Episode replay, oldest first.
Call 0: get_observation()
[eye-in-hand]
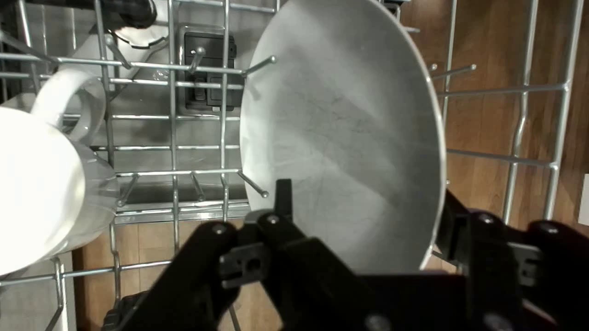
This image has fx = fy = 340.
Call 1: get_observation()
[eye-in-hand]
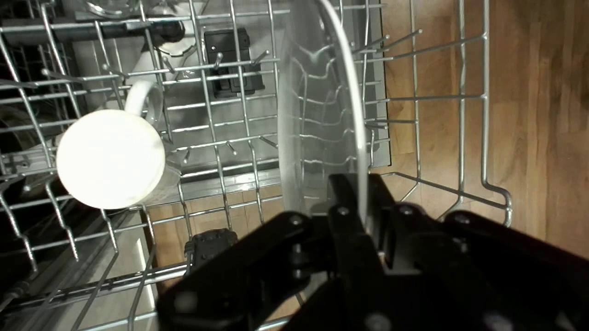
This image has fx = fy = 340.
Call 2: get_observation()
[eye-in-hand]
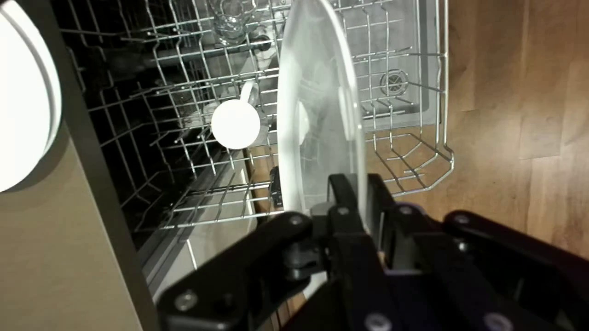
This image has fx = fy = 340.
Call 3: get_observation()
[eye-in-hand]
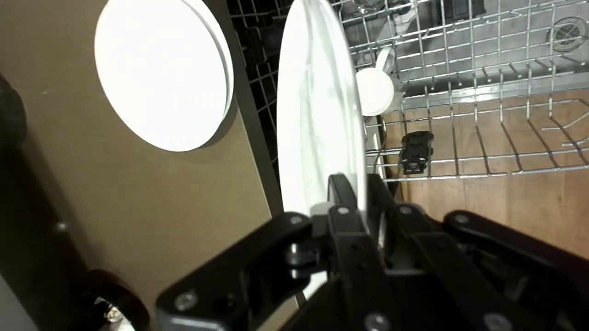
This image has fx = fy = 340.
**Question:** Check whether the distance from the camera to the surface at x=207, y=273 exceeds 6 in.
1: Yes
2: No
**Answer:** 2

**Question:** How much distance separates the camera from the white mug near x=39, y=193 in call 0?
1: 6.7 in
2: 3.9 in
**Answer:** 1

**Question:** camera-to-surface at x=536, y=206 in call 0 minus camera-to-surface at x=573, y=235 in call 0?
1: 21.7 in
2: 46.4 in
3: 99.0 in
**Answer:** 2

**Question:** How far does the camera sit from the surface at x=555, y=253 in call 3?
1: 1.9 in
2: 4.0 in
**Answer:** 2

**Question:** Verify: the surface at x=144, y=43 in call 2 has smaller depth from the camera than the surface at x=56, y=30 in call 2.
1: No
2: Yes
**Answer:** 1

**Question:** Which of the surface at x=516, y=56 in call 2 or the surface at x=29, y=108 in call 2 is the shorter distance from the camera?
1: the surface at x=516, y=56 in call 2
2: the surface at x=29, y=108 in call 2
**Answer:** 2

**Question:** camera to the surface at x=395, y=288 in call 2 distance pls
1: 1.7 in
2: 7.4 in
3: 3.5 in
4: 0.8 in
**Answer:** 3

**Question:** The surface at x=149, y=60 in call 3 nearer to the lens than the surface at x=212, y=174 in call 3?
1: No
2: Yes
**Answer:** 2

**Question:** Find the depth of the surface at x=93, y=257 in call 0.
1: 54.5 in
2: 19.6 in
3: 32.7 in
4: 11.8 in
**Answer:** 3

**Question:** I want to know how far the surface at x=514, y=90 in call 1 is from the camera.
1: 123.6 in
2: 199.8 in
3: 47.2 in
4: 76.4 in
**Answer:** 3

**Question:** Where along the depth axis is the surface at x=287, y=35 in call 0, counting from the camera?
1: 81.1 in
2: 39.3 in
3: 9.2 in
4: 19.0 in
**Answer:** 3

